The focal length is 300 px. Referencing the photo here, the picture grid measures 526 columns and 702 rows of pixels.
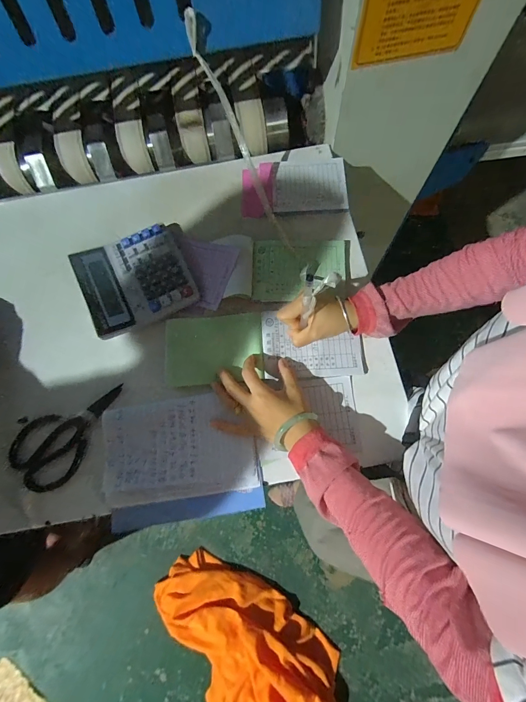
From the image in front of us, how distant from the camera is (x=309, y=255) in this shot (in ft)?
1.595

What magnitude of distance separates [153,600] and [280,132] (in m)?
1.480

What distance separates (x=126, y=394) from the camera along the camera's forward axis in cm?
44.6

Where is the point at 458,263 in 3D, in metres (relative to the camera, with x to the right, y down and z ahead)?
(0.247, -0.111, 0.383)

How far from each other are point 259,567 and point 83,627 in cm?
63.9

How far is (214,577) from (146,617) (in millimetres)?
287

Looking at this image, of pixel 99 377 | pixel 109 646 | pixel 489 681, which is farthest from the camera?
pixel 109 646

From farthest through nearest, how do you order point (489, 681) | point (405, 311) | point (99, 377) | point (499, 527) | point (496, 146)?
point (496, 146) > point (99, 377) > point (405, 311) > point (489, 681) > point (499, 527)

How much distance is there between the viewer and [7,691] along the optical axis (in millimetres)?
1046

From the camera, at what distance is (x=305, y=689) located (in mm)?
952

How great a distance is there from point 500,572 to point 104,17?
2.204 ft

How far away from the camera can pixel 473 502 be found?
0.193 meters

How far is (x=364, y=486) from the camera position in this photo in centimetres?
33.9

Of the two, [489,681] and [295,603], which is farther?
[295,603]

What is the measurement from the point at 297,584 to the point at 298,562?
0.071 m

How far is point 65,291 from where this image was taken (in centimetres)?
49.0

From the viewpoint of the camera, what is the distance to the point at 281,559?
1.110m

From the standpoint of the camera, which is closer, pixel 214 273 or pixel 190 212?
pixel 214 273

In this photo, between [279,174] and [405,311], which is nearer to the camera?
[405,311]

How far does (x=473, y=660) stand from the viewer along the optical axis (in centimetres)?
21.0

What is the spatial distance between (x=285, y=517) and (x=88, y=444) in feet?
3.237

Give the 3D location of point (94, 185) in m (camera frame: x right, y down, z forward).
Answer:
(-0.307, -0.303, 0.554)

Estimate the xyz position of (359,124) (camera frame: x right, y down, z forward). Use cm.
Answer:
(16.8, -39.6, 53.0)
